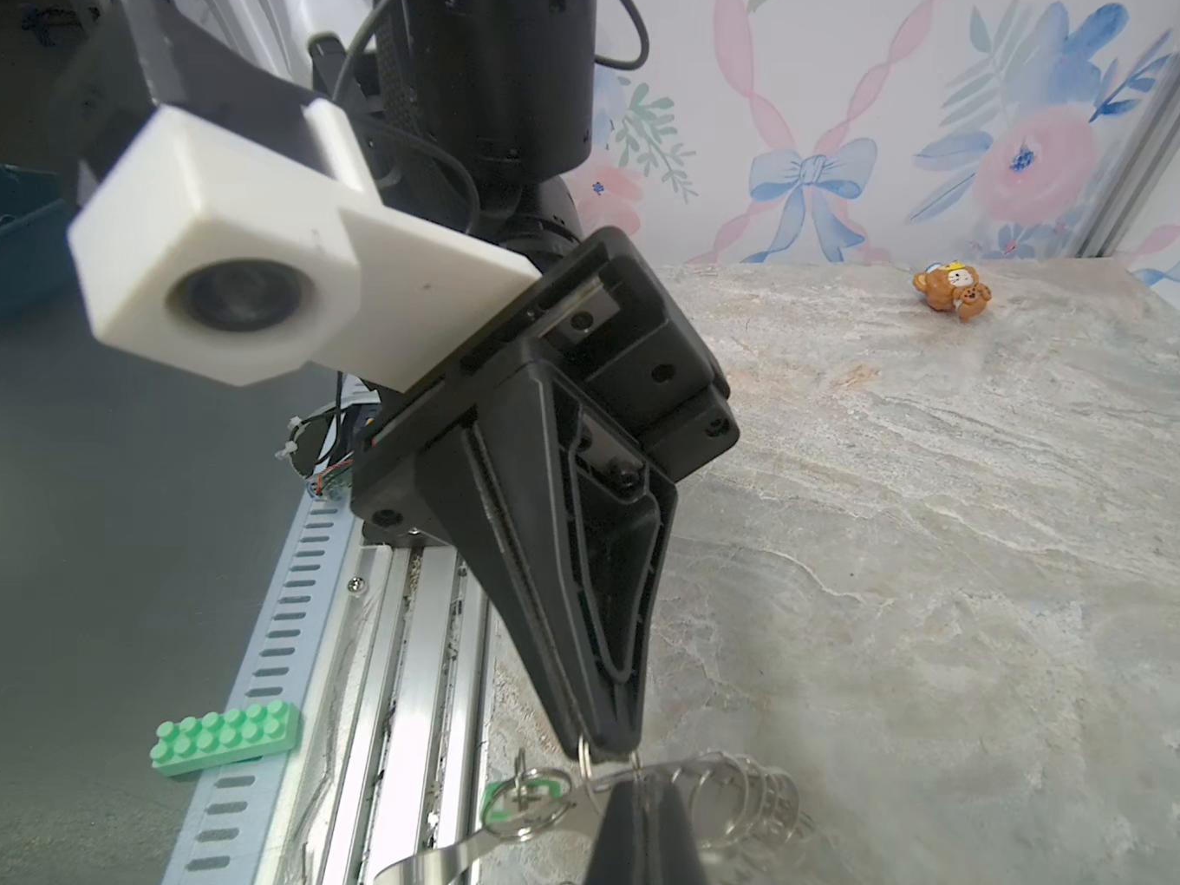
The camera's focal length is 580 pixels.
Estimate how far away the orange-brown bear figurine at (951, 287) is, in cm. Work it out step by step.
Actual size ~ 6.4 cm
Endpoints: (933, 264), (974, 316)
Size in the image = sqrt((974 - 933)**2 + (316 - 264)**2) = 66 px
Distance = focal length * actual size / size in the image = 580 * 6.4 / 66 = 56.2 cm
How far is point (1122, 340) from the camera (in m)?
0.60
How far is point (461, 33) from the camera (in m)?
0.17
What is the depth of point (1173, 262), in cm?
66.9
